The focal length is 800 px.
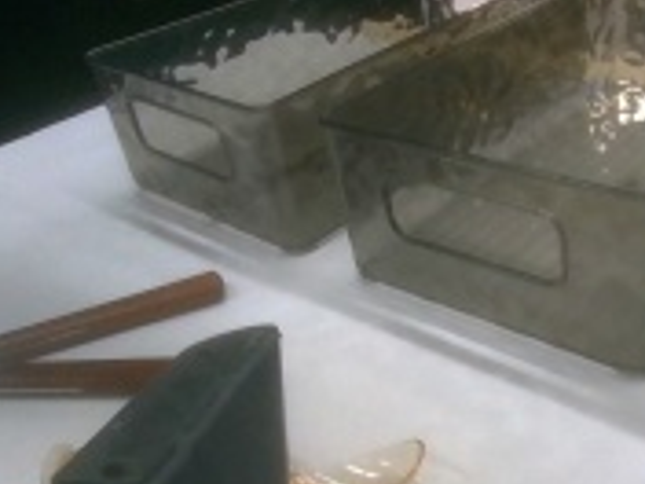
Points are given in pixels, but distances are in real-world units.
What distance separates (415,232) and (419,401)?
0.249ft

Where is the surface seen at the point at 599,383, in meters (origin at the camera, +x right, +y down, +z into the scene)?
(0.101, 0.051, 0.276)

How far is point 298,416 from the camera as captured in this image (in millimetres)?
299

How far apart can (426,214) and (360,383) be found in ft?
0.235

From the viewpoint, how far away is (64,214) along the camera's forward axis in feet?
1.590

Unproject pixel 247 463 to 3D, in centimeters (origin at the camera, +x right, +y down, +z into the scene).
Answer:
(-0.8, 2.4, 8.8)

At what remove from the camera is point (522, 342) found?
30.4 cm

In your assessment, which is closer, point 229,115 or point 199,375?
point 199,375

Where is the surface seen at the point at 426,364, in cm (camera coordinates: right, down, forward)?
(4.1, 4.8, 30.7)

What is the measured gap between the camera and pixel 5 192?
1.721ft

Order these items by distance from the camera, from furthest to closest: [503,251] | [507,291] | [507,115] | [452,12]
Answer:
[452,12]
[507,115]
[503,251]
[507,291]

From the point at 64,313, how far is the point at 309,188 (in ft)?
0.415

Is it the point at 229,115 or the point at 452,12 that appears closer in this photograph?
the point at 229,115

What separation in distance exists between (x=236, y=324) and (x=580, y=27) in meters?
0.279

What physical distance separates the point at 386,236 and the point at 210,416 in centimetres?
26.1

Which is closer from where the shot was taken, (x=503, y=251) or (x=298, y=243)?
(x=503, y=251)

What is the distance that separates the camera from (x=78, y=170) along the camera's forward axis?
535 millimetres

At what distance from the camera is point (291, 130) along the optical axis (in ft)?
1.211

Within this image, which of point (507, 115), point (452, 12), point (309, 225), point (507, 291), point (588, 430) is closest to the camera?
point (588, 430)

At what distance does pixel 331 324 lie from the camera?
1.129 feet

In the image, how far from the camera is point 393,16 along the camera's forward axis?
0.602 meters

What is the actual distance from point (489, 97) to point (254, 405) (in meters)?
0.359

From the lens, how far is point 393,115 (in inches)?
14.54
